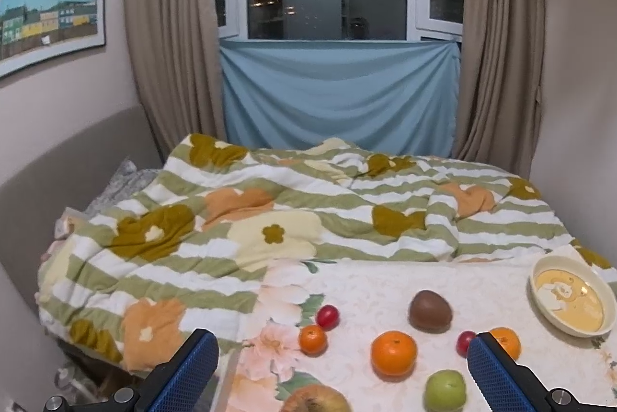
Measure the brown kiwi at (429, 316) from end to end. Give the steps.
True span ≈ 5.6 cm
Edge pixels: (425, 332), (436, 293)
Span in pixels = √((436 − 425)² + (332 − 293)²) = 41 px
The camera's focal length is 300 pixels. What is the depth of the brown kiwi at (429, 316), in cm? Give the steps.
Distance = focal length × true span / span in pixels = 300 × 5.6 / 41 = 41.0 cm
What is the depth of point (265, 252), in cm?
81.8
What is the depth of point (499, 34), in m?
1.001
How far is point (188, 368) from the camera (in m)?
0.082
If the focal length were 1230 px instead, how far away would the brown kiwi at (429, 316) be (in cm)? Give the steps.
Distance = focal length × true span / span in pixels = 1230 × 5.6 / 41 = 168.0 cm
